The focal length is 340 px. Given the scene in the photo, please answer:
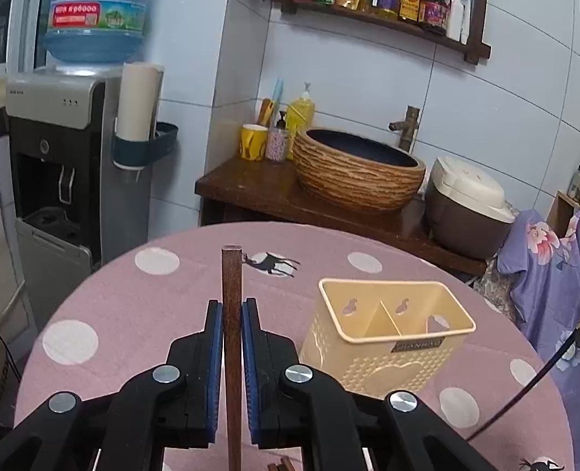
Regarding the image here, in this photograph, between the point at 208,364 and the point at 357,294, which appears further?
the point at 357,294

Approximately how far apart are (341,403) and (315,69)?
1.172m

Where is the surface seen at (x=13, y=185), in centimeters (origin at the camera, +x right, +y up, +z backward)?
(-72.8, 13.3, -66.9)

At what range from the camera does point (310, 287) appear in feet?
1.737

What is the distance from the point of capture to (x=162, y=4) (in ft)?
2.239

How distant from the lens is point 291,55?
105.9 cm

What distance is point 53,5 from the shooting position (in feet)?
1.582

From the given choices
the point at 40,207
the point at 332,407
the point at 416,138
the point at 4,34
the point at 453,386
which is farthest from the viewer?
the point at 416,138

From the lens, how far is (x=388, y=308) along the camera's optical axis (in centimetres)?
31.2

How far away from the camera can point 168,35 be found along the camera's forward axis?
0.722 meters

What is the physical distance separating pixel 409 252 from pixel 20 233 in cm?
105.0

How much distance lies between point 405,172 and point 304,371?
77.7 cm

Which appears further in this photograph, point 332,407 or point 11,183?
point 11,183

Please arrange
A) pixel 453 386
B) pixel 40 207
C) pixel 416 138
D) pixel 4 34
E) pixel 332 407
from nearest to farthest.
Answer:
pixel 332 407 < pixel 453 386 < pixel 4 34 < pixel 40 207 < pixel 416 138

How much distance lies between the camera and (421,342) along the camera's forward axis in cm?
24.5

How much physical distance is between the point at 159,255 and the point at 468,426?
0.517m

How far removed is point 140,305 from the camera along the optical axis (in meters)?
0.400

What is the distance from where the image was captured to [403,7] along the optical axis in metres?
0.852

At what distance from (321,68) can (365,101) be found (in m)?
0.188

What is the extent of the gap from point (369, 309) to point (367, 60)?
99.6 cm

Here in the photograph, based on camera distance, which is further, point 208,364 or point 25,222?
point 25,222

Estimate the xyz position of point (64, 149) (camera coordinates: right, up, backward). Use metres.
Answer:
(-0.489, 0.191, -0.602)

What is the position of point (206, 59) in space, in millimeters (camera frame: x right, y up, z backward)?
(-197, 442, -742)
